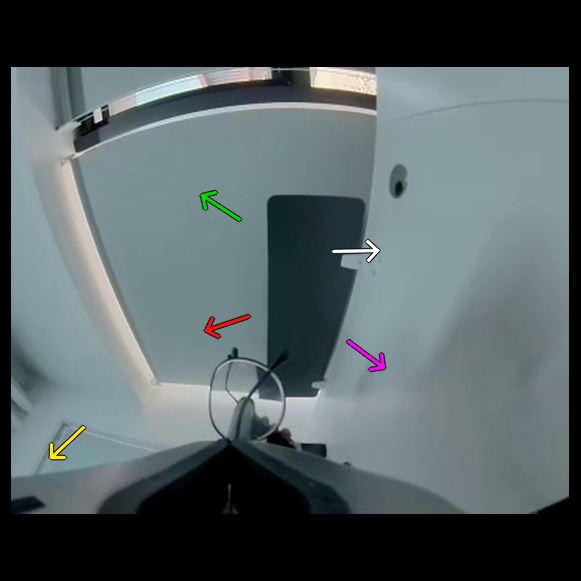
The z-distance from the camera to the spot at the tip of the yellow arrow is 51 cm.
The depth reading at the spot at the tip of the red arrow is 92 cm.
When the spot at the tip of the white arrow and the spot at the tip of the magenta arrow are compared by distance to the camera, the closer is the spot at the tip of the magenta arrow.
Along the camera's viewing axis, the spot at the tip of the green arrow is 66 cm out.
